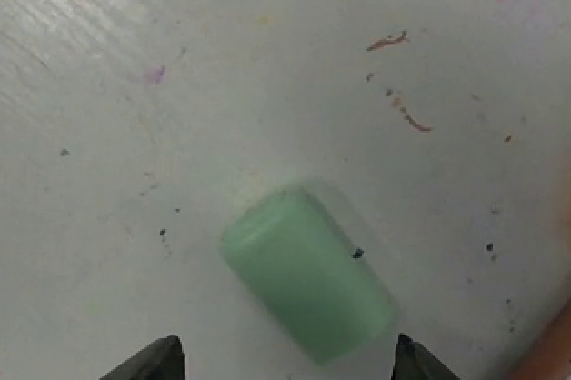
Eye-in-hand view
Operator: is the mint green cap thinner than 1 cm across
Robot: No.
Operator: Along its longest axis, how long is the mint green cap?
Robot: 4.3 cm.
Operator: Report the depth value at the mint green cap.
Robot: 16.8 cm.
